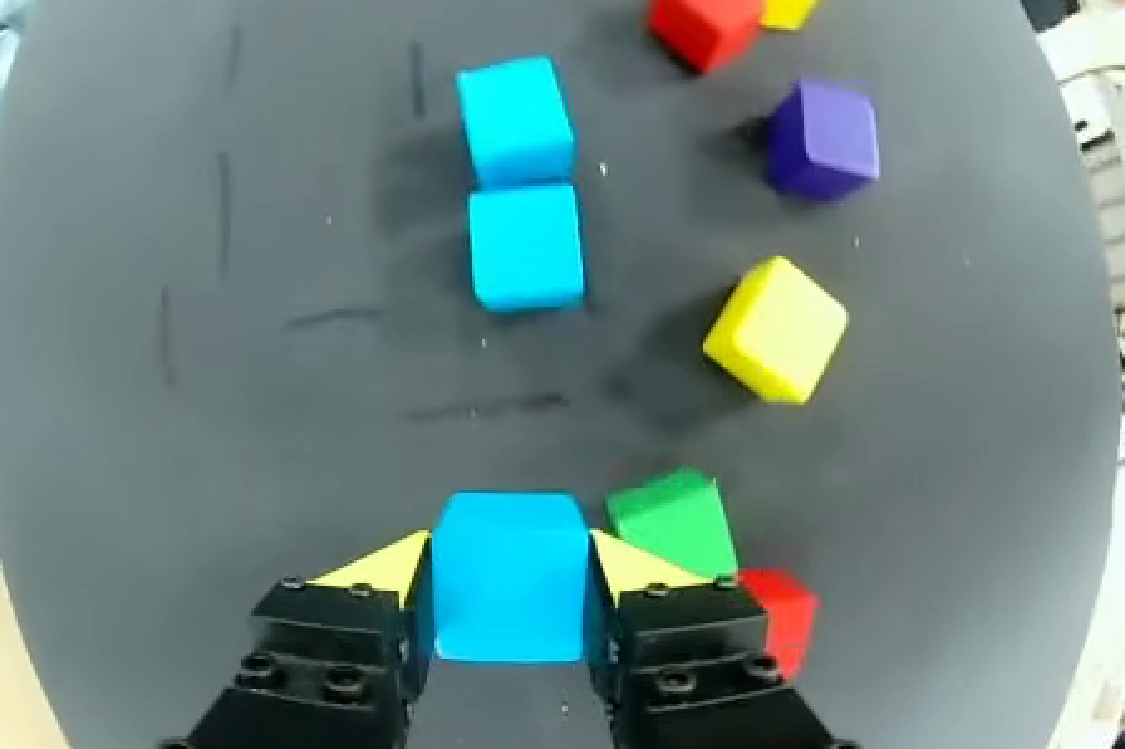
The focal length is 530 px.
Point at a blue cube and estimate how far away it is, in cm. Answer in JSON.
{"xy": [523, 227], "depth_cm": 14.4}
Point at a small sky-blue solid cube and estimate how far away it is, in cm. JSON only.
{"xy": [513, 106], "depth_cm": 14.6}
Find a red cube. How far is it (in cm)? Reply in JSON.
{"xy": [709, 13], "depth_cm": 14.4}
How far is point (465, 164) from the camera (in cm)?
17.7
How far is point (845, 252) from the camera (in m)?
0.165
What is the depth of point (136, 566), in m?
0.178
